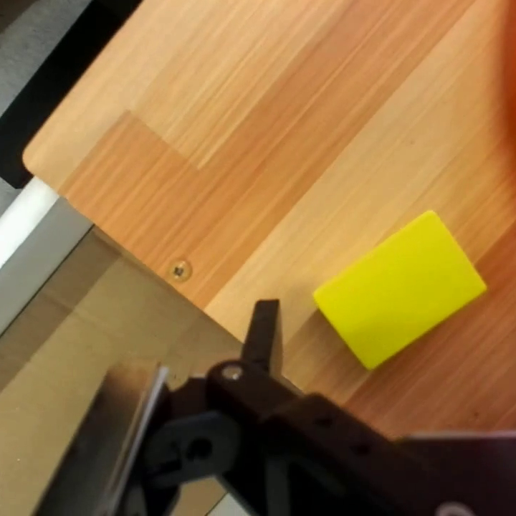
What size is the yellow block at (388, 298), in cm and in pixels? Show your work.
True size ≈ 4.3 cm
Edge pixels: (339, 334), (459, 247)
Size in the image = √((459 - 339)² + (334 - 247)²) = 148 px
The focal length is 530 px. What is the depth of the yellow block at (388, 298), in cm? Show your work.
Distance from the camera = focal length · true size / size in the image = 530 · 4.3 / 148 = 15.4 cm
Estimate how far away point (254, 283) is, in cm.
18.1
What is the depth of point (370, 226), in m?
0.18
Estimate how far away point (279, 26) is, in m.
0.17
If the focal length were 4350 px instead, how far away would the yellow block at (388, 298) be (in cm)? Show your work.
Distance from the camera = focal length · true size / size in the image = 4350 · 4.3 / 148 = 126.4 cm
